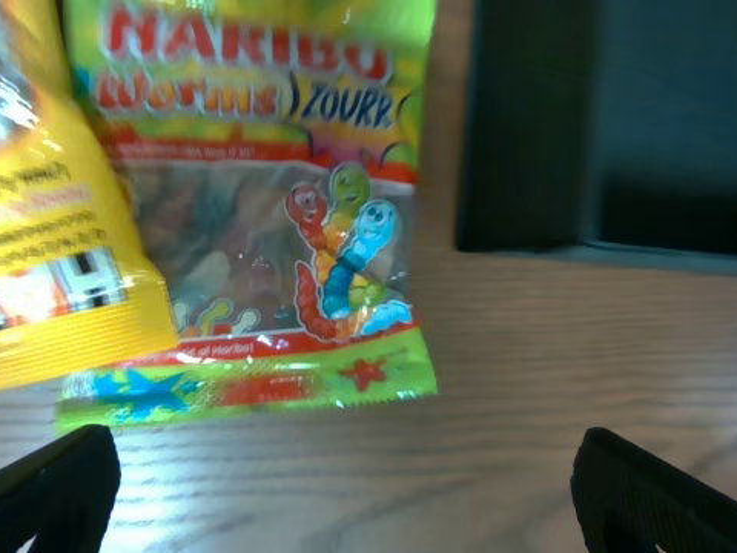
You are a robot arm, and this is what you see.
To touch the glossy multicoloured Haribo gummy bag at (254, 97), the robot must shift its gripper 3.2 cm to the left, 5.1 cm up and 12.5 cm forward.
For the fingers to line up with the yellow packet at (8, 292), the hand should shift 10.5 cm to the left.
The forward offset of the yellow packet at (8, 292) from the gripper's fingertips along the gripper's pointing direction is 6.8 cm.
